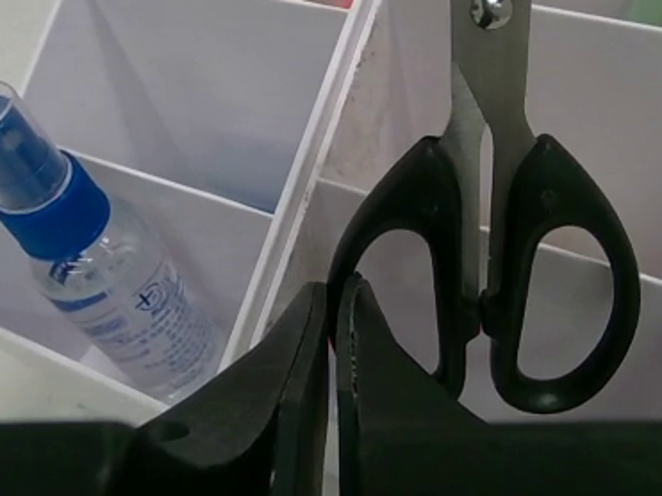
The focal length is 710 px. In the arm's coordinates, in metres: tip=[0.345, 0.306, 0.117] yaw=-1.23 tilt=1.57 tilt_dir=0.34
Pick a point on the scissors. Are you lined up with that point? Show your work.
Scissors: at (545, 191)
Going straight down, the gripper lands at: (339, 295)
Gap right in the image ≈ 0.043 m
Gap up in the image ≈ 0.004 m
Image right, in the arm's axes = (cos(yaw), sin(yaw)) = (cos(-1.23), sin(-1.23)) = (0.334, -0.942)
Image up, in the arm's axes = (-sin(yaw), cos(yaw)) = (0.942, 0.334)
Move = gap right * image right + gap up * image up = 0.043 * (0.334, -0.942) + 0.004 * (0.942, 0.334) = (0.018, -0.039) m
Target = tip + move = (0.345, 0.306) + (0.018, -0.039) = (0.363, 0.267) m
Length of the move = sqrt(0.018^2 + (-0.039)^2) = 0.043 m
Lined up (within 0.02 m)? 0.043 >= 0.02, so no
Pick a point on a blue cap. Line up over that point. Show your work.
Blue cap: at (49, 200)
Going straight down, the gripper lands at: (339, 295)
Gap right in the image ≈ -0.063 m
Gap up in the image ≈ 0.020 m
Image right, in the arm's axes = (cos(yaw), sin(yaw)) = (cos(-1.23), sin(-1.23)) = (0.334, -0.942)
Image up, in the arm's axes = (-sin(yaw), cos(yaw)) = (0.942, 0.334)
Move = gap right * image right + gap up * image up = -0.063 * (0.334, -0.942) + 0.020 * (0.942, 0.334) = (-0.002, 0.066) m
Target = tip + move = (0.345, 0.306) + (-0.002, 0.066) = (0.343, 0.372) m
Length of the move = sqrt((-0.002)^2 + 0.066^2) = 0.066 m
Already lined up (within 0.02 m)? 0.066 >= 0.02, so no
